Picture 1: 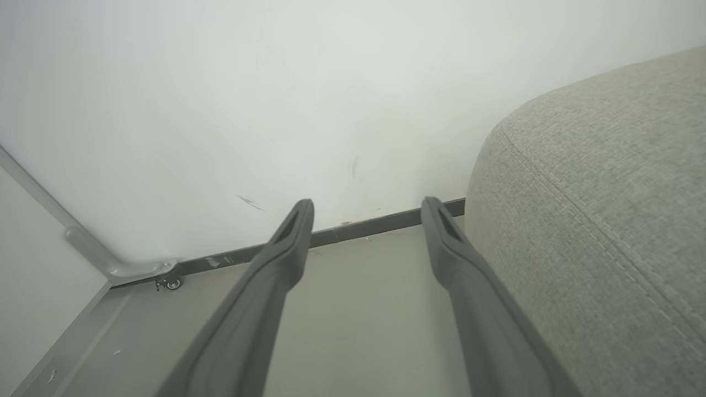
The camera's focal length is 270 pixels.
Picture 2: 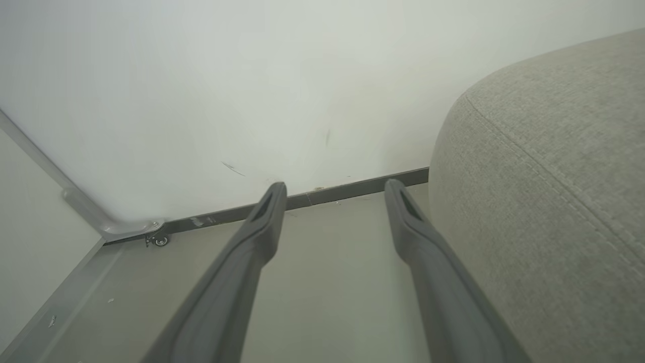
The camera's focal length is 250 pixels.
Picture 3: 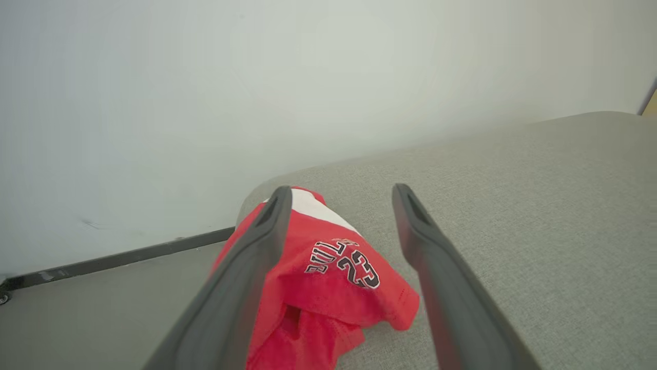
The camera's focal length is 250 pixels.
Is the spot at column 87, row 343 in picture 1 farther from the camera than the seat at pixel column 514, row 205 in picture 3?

yes

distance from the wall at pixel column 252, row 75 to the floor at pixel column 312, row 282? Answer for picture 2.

approx. 0.442 m

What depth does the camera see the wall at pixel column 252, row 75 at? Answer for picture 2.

approx. 0.493 m

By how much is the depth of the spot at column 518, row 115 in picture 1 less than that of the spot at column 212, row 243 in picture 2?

0.462 m

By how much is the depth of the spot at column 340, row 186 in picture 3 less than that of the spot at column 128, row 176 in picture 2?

0.255 m

